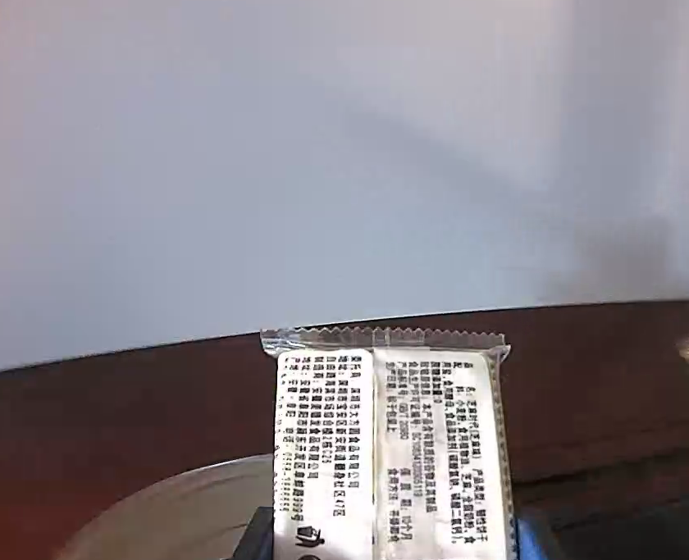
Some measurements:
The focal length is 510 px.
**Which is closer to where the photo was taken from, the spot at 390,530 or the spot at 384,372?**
In the comparison between the spot at 390,530 and the spot at 384,372, the closer to the camera is the spot at 390,530.

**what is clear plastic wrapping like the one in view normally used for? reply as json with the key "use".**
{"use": "keeping food sealed and fresh"}

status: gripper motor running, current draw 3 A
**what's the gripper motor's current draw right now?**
the gripper motor is drawing 3 A.

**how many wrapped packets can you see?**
there is one wrapped packet.

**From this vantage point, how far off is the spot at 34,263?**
The spot at 34,263 sits 0.444 meters from the camera.

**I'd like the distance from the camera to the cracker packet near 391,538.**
In camera coordinates, the cracker packet near 391,538 has a depth of 0.100 meters.

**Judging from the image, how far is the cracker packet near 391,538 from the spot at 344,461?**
Measured point to point, the cracker packet near 391,538 and the spot at 344,461 are 0.022 meters apart.

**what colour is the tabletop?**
the tabletop is dark reddish brown.

